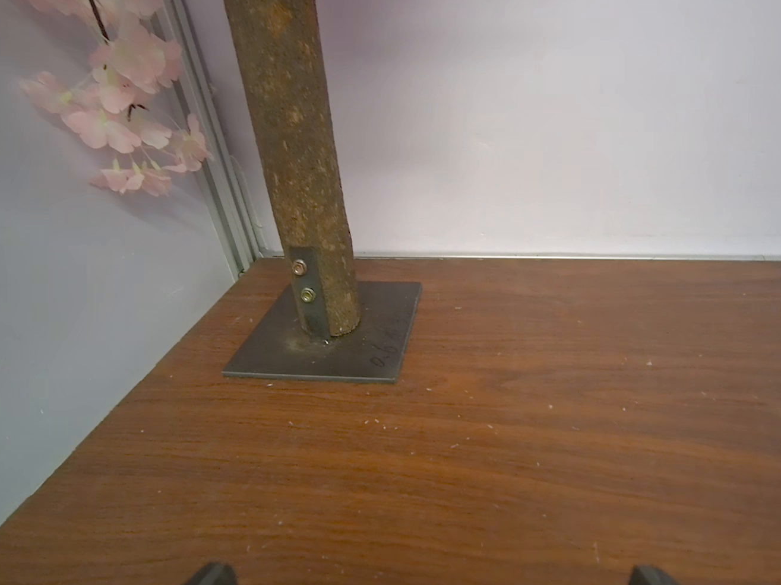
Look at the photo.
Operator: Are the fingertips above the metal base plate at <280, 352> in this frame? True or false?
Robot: False.
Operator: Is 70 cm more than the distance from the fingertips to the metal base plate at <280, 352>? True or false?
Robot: True.
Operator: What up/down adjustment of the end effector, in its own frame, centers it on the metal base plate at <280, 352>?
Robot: 6.9 cm down.
